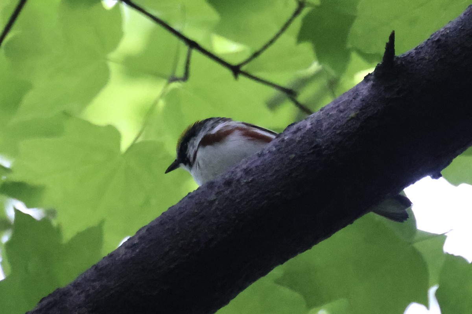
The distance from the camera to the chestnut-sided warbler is 29.9 cm.
